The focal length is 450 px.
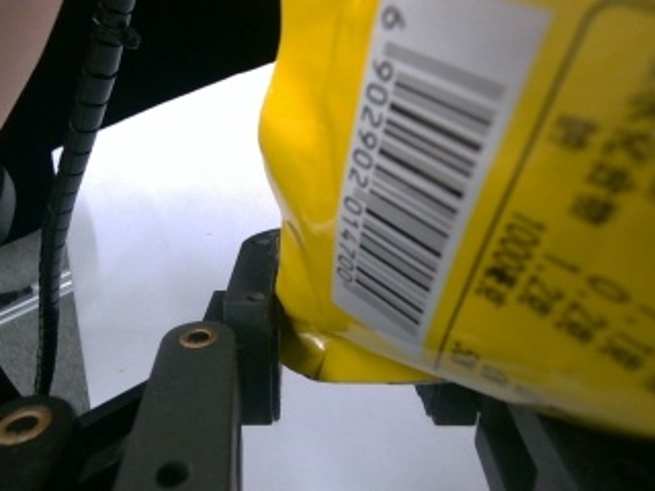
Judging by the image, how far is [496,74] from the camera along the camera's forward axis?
1.62 inches

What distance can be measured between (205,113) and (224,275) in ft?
0.601

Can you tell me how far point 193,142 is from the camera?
35.3cm

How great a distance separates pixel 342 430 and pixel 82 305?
173 millimetres

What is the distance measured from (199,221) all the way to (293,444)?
0.521ft

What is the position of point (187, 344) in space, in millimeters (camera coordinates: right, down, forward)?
(-22, 16, 69)

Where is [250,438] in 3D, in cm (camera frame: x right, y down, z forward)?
(-3.4, 8.5, 19.5)

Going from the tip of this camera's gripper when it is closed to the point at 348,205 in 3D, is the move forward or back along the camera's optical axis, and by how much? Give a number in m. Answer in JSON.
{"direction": "back", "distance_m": 0.055}

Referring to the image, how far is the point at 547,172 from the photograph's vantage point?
0.138 feet

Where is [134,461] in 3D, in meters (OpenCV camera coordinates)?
(-0.022, 0.025, 0.049)

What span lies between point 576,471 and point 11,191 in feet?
1.068

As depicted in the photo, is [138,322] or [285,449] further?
[138,322]

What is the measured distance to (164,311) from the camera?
0.808ft

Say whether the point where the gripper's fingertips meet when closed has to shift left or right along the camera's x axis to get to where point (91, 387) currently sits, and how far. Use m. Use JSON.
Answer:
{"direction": "left", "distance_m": 0.124}

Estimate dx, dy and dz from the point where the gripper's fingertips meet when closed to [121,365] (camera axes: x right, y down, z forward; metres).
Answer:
(-0.111, 0.057, 0.115)

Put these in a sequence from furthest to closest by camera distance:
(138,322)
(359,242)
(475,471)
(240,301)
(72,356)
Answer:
(72,356) > (138,322) > (475,471) > (240,301) > (359,242)

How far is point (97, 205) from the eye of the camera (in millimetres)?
319

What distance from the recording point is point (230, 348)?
0.069 meters

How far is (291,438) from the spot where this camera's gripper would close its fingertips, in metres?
0.113

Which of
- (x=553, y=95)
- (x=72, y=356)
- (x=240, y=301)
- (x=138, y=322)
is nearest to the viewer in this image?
(x=553, y=95)

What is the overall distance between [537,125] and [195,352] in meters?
0.055

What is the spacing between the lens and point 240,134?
0.349 meters

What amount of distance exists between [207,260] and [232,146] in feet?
0.372

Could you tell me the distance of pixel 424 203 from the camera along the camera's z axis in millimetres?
51

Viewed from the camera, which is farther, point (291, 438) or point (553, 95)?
point (291, 438)

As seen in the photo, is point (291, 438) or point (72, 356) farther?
point (72, 356)

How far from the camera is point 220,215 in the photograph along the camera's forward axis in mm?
291
